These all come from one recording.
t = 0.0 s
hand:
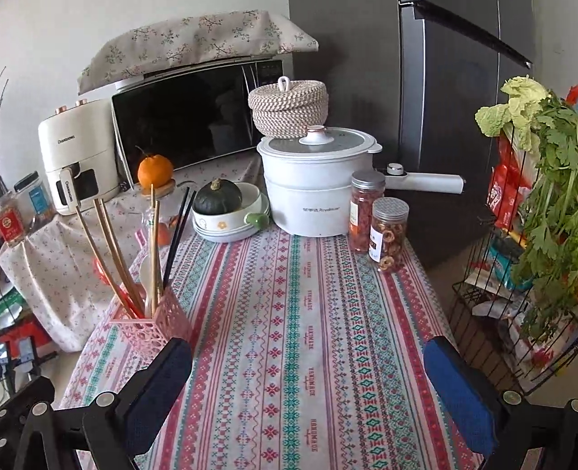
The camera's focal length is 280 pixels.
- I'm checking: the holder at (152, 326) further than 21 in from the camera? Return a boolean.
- False
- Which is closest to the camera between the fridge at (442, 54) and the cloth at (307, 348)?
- The cloth.
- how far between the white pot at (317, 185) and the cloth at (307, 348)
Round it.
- Approximately 10 in.
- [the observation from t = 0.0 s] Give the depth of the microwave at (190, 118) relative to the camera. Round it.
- Approximately 24 in.
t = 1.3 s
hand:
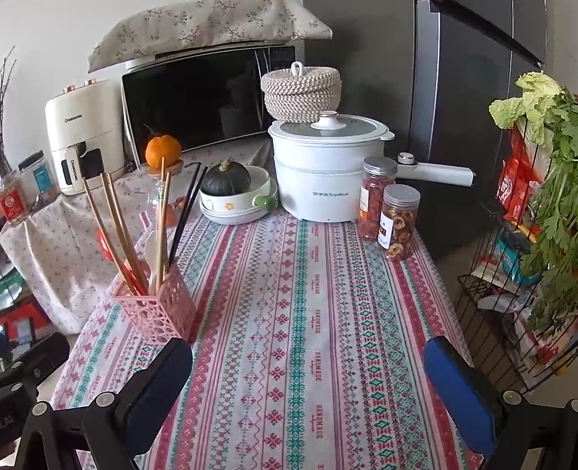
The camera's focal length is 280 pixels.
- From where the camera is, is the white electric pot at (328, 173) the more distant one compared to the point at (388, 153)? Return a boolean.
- False
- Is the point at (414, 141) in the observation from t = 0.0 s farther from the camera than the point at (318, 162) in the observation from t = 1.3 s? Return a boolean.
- True
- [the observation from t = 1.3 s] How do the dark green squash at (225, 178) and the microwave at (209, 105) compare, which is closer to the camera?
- The dark green squash.
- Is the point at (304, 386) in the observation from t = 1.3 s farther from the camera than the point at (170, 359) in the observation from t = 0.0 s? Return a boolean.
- True
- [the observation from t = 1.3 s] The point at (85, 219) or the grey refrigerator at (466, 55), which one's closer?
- The grey refrigerator at (466, 55).
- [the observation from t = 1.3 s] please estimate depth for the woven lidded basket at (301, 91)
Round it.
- Approximately 18 in.
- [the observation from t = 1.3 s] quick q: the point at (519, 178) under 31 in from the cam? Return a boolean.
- True
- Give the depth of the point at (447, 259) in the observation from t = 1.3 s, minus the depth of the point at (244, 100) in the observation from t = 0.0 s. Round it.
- 7 in.
